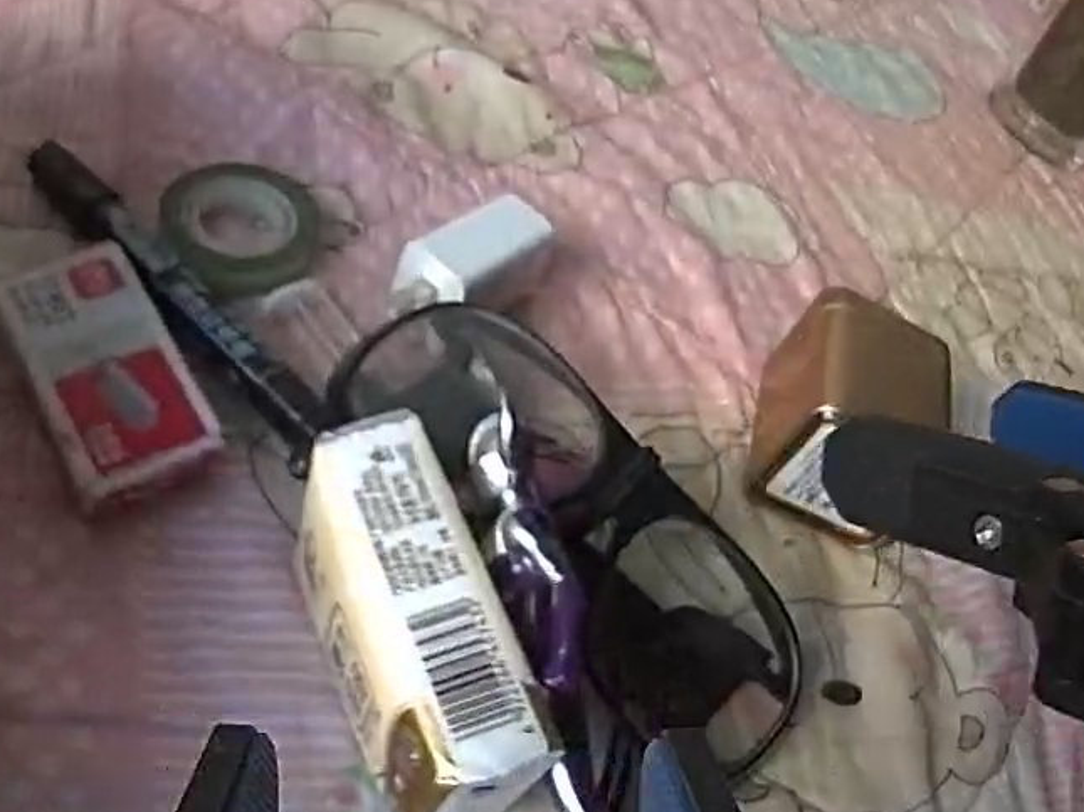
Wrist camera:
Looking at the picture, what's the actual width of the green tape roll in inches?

1.8 inches.

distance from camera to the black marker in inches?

10.8 inches.

